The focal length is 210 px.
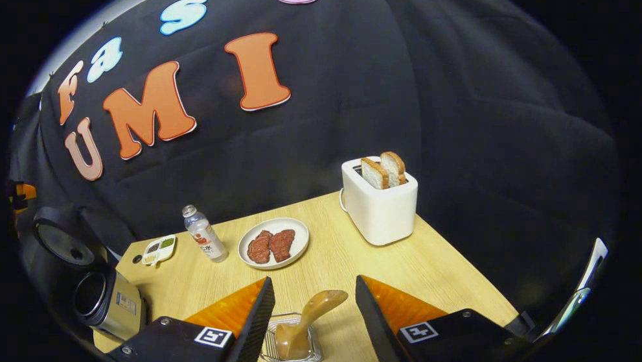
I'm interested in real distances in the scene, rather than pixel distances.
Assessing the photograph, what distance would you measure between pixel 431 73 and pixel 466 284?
0.74 meters

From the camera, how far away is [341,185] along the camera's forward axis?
31.85 inches

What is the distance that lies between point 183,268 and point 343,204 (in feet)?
1.87

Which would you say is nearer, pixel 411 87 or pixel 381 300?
pixel 381 300

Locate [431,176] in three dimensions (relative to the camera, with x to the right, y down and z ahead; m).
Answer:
(0.447, -0.023, 0.766)

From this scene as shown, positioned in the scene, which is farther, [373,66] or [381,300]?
[373,66]

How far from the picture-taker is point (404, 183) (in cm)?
42.6

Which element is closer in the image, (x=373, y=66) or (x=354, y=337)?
(x=354, y=337)

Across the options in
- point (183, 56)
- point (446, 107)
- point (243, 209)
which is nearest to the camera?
point (183, 56)

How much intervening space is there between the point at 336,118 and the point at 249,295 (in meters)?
0.67

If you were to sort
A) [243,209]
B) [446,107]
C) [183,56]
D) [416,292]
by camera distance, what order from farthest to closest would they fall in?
[243,209] → [446,107] → [183,56] → [416,292]

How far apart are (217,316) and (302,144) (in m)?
0.66

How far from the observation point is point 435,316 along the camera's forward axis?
73mm

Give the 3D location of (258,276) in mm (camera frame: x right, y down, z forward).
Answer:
(-150, 260, 442)

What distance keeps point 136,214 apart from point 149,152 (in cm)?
34.0

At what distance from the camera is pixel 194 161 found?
0.63 m

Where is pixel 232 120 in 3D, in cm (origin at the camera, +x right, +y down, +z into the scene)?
(-28.1, -22.4, 60.7)

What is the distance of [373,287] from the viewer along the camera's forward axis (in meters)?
0.12

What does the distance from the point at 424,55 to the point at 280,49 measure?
1.697 ft

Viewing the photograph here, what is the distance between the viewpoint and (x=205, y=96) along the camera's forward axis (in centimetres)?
54.3

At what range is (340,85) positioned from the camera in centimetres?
63.6

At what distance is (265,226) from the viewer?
60.0 cm

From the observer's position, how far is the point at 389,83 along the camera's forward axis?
66.2 cm
